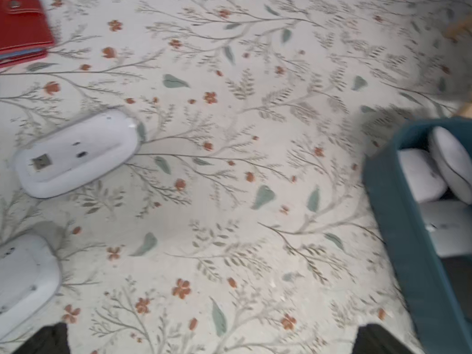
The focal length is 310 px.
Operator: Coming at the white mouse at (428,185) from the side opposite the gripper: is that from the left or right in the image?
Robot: right
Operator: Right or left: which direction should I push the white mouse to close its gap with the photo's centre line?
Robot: left
